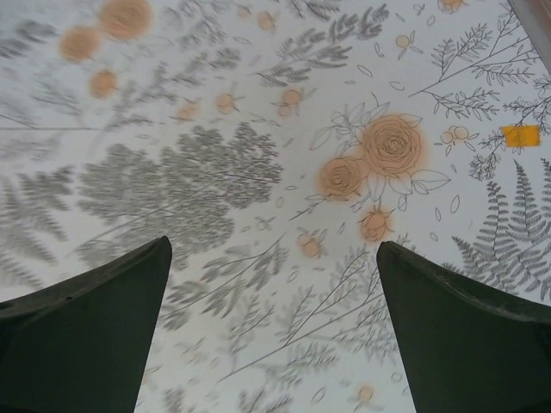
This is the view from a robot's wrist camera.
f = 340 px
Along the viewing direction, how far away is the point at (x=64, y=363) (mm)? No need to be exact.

77 millimeters.

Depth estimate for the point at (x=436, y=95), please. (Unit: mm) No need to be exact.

235 millimeters.

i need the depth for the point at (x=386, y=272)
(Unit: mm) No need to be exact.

140 millimeters.

